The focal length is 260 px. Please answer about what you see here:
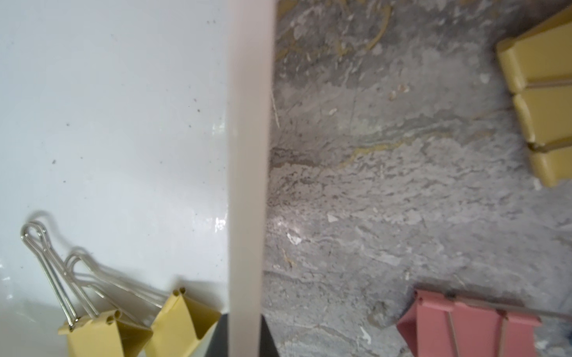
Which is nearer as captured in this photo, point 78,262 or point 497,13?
point 497,13

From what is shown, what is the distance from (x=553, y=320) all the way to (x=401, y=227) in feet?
0.286

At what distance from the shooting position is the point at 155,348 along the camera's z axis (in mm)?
120

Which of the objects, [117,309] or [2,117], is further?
[117,309]

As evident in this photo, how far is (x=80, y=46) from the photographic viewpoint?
0.081 m

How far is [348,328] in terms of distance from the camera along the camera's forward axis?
0.147m

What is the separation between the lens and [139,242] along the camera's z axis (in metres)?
0.111

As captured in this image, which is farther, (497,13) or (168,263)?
(168,263)

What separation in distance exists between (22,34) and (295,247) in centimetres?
13.3

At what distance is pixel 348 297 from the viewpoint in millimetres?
139

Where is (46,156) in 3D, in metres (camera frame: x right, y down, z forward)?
(-0.100, -0.009, 0.095)

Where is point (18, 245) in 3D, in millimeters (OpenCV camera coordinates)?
(-134, 32, 111)

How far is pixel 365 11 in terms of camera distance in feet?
0.300

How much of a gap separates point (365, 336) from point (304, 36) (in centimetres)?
14.1

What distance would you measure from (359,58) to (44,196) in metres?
0.140

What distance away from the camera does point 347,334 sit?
0.149 metres

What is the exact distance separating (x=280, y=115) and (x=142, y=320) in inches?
4.76

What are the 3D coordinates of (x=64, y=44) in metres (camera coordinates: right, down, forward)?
(-0.078, -0.044, 0.081)

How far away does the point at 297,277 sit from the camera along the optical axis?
0.437 feet

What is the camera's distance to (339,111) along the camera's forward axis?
0.339ft

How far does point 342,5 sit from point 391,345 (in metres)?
0.154
